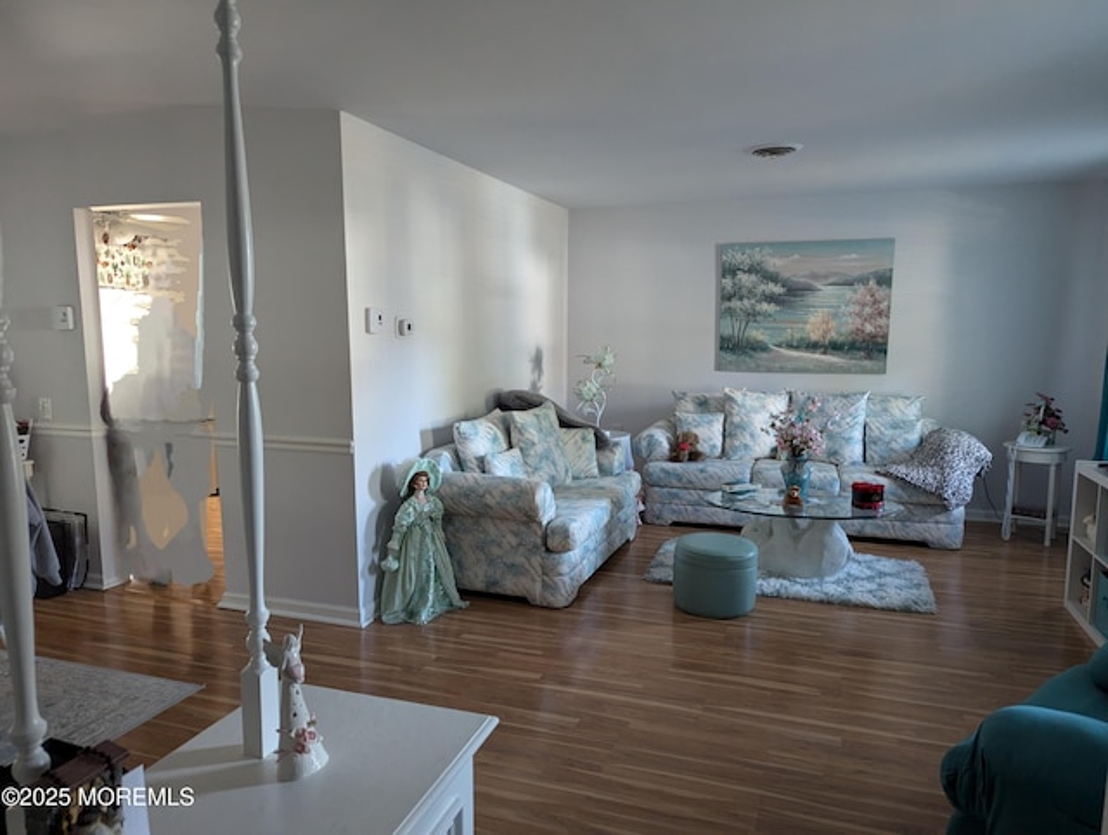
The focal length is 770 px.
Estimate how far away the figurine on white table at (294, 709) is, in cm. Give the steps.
Opposite edges: (288, 634), (305, 778)
Physical size ≈ 25.1 cm
Apparent size = √((305 - 288)² + (778 - 634)²) = 145 px
Depth = focal length · physical size / apparent size = 770 · 25.1 / 145 = 133.3 cm
